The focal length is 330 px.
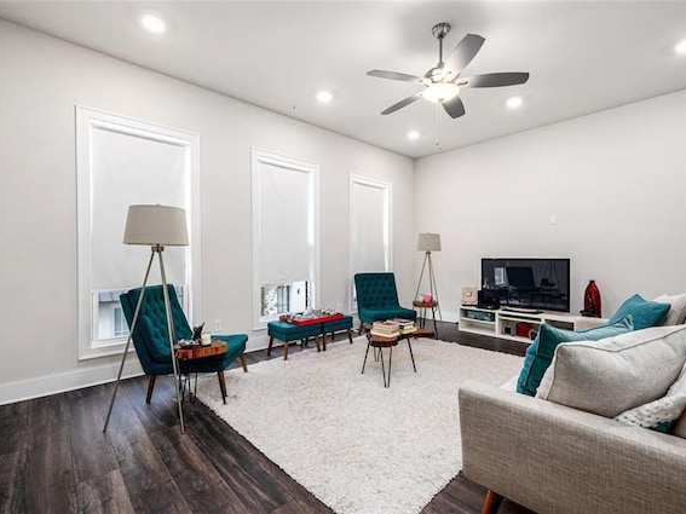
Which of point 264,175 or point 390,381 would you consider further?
point 264,175

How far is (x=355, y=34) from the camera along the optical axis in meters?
2.82

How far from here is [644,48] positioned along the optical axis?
3.00m

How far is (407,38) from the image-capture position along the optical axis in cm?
287

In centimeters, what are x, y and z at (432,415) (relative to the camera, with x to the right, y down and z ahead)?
(67, 118, 244)

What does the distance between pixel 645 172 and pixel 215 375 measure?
18.2 feet

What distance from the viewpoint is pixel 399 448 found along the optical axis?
2036mm

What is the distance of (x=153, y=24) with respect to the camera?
2735mm

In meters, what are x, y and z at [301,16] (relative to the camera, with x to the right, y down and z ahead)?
(-0.33, -1.92, 2.62)

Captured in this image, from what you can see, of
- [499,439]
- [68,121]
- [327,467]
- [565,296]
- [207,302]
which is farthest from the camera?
[565,296]

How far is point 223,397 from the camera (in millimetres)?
2679

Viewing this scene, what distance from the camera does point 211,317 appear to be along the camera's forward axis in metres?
3.77

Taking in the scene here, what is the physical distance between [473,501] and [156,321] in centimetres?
275

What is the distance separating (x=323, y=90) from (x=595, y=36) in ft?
8.54

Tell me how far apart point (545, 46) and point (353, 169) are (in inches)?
118

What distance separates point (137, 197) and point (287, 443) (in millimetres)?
2769

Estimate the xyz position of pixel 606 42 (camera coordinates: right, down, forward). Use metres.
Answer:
(2.34, -1.90, 2.91)

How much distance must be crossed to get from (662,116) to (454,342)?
12.2 feet

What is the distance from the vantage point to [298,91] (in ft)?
12.6

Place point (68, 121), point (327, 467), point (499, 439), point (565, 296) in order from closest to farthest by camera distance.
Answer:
point (499, 439) < point (327, 467) < point (68, 121) < point (565, 296)

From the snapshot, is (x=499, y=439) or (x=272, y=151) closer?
(x=499, y=439)

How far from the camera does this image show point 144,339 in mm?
2597
